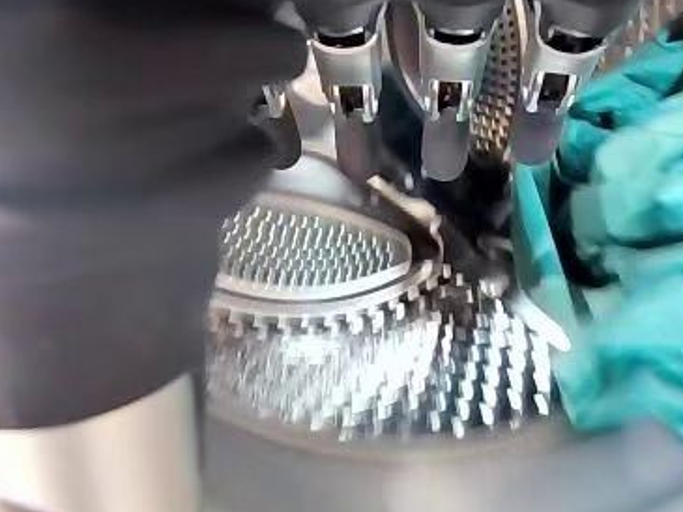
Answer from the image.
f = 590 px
Question: Is pixel (30, 413) less than 11 cm from the camera?
Answer: Yes.

Question: Distance of pixel (491, 10) from camera < 5 cm?
Answer: No.

Question: how about pixel (635, 443), is it farther than 10 cm from the camera
Answer: Yes.

Question: Checking: how far is pixel (290, 60) from my camera right now, in centimeters? Round it.
Answer: 7

Question: How far away does pixel (55, 387) sit from the point where this was shot, in centimeters? Round it.
Answer: 7

Question: Camera distance of pixel (247, 129), in centimeters? Round it.
Answer: 6

Question: Along the viewing direction, how far away is pixel (88, 501), in centimeters? Round it.
Answer: 7

